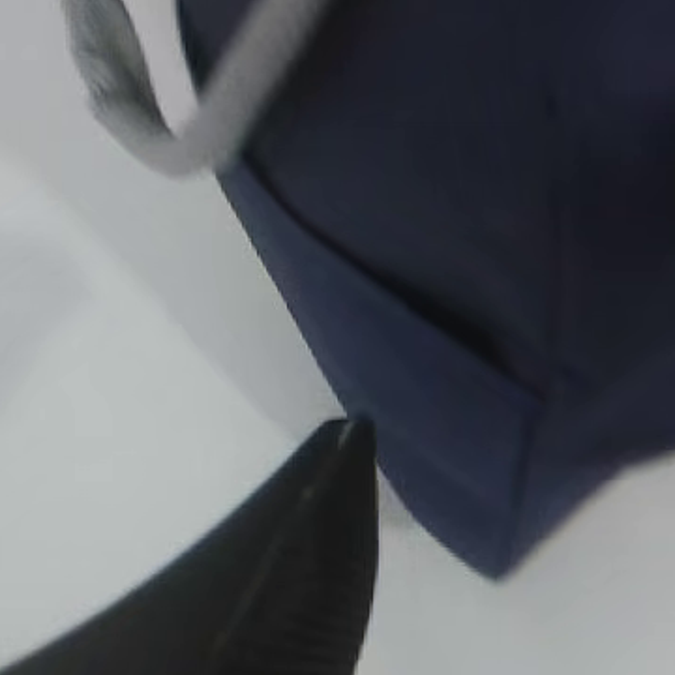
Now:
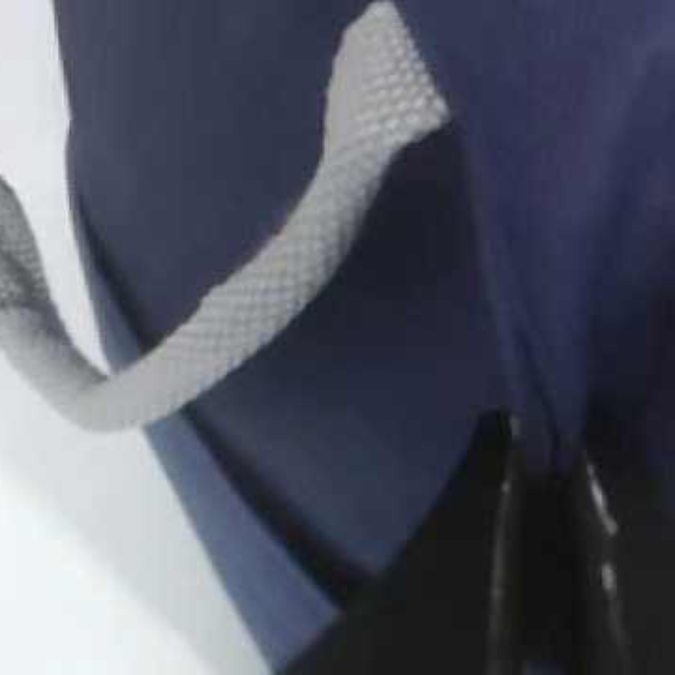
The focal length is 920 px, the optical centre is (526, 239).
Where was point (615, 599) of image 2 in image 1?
on the gripper
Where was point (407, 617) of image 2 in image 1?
on the gripper
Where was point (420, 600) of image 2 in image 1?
on the gripper
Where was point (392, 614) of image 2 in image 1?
on the gripper
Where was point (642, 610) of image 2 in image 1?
on the gripper
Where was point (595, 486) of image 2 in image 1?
on the gripper
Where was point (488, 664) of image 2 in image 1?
on the gripper
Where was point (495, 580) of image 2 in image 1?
on the gripper
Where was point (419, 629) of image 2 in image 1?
on the gripper
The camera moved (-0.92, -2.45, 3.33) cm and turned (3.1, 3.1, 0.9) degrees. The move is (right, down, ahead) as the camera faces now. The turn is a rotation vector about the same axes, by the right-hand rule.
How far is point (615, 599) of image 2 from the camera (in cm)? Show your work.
In image 1: it moves with the camera, so can't triangulate
Depth by eye ≈ 7.6 cm
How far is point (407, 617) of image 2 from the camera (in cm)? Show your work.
In image 1: it moves with the camera, so can't triangulate
Depth by eye ≈ 7.4 cm
